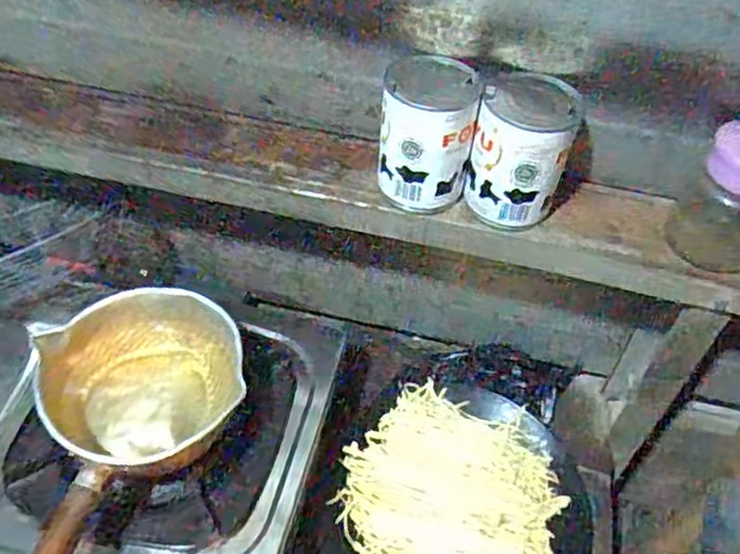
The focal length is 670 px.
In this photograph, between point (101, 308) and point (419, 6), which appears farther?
point (101, 308)

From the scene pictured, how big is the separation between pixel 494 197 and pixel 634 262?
0.152m

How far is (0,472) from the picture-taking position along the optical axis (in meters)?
0.552

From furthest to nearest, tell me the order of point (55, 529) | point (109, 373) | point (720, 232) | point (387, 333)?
point (387, 333) → point (109, 373) → point (720, 232) → point (55, 529)

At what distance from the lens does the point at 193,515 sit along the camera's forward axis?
0.555 meters

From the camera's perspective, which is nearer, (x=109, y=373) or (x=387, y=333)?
(x=109, y=373)

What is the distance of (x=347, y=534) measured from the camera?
64.7 centimetres

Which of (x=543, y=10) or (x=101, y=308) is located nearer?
(x=543, y=10)

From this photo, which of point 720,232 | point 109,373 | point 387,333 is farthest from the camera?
point 387,333

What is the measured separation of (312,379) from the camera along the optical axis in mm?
639

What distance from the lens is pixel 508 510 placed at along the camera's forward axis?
65.8 centimetres

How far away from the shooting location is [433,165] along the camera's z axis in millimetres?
515

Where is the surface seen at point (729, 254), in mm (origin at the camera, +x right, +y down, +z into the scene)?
(294, -18, 542)

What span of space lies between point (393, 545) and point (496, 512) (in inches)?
4.14

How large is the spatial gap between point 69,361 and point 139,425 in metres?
0.080

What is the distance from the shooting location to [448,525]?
0.650 m

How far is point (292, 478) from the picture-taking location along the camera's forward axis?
57.5cm

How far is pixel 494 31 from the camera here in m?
0.497

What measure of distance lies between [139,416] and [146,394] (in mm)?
20

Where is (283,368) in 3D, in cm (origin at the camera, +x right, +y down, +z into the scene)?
(-8.2, 8.7, 64.4)

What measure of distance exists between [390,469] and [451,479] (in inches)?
2.46

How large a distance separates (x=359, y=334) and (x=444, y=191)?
27.2 cm

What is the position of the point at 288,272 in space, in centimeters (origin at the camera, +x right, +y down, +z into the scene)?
(-9.1, -0.5, 76.0)
